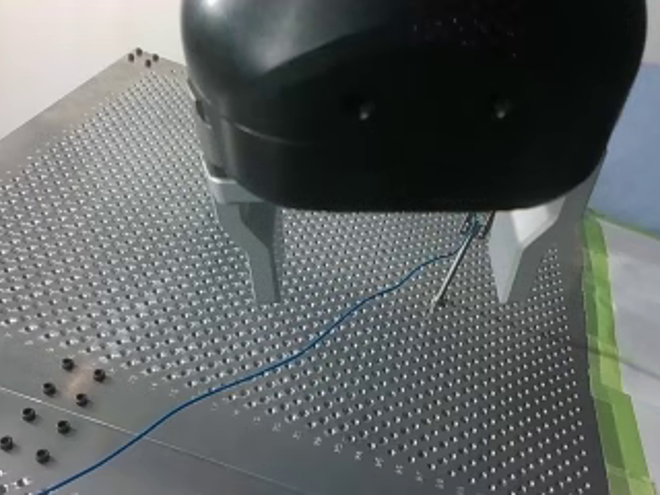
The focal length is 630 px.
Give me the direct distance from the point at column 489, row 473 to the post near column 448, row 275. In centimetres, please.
Estimated: 24.8 centimetres.
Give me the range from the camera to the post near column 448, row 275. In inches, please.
I'd estimate 30.0 inches.
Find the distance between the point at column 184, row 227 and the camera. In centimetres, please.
The depth is 76.7 centimetres.
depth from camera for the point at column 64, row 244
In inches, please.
27.3 inches.
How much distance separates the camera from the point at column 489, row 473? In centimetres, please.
The point at column 489, row 473 sits about 59.4 centimetres away.
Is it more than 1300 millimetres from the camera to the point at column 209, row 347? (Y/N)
N
